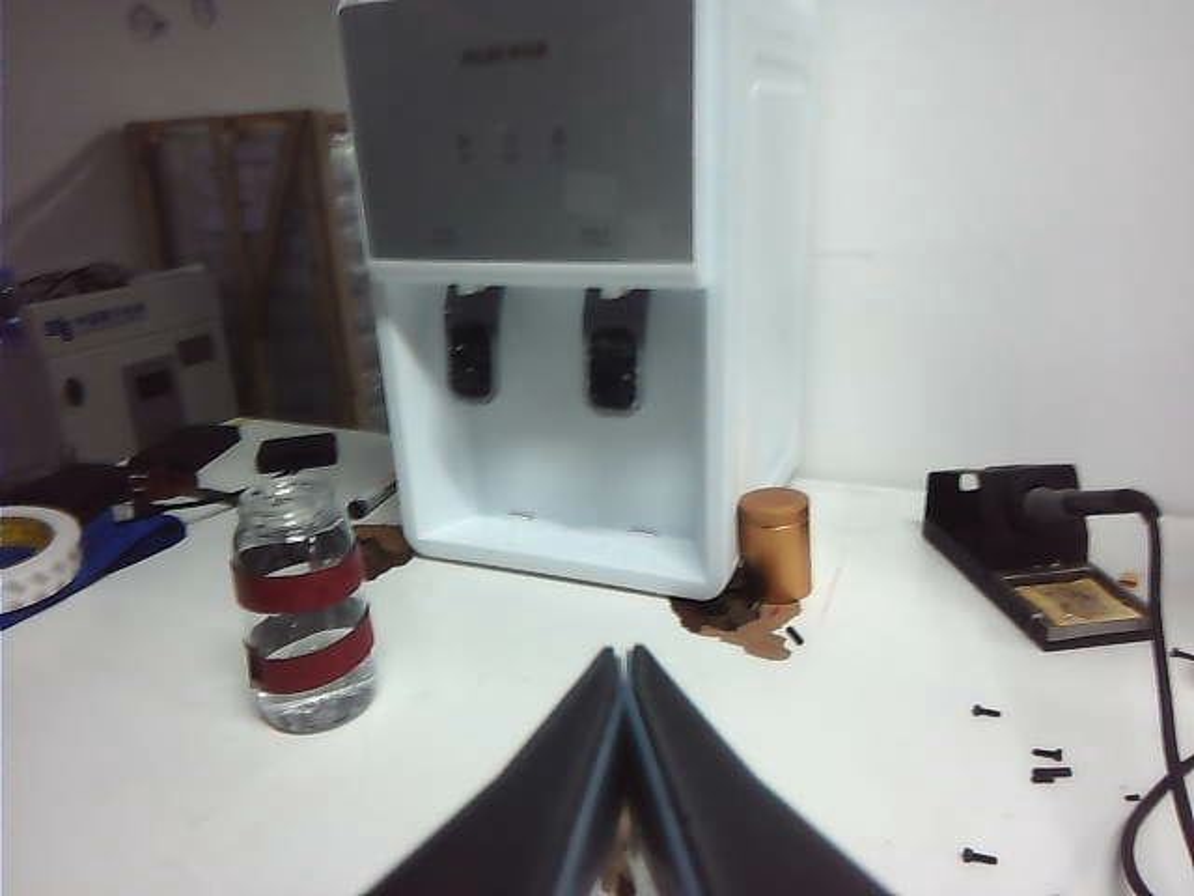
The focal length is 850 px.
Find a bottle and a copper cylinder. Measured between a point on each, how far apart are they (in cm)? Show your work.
Bottle: pixel (295, 555), depth ≈ 43.1 cm
Copper cylinder: pixel (773, 514), depth ≈ 55.6 cm
Difference in the image plane ≈ 26.7 cm
Depth difference = 55.6 − 43.1 = 12.5 cm
Distance = √(difference in the image plane² + depth difference²) = √(26.7² + 12.5²) = 29.5 cm
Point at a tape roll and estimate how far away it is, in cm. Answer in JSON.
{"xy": [43, 531], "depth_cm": 63.1}
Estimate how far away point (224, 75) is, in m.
2.294
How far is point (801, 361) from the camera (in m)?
0.730
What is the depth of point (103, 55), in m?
2.158
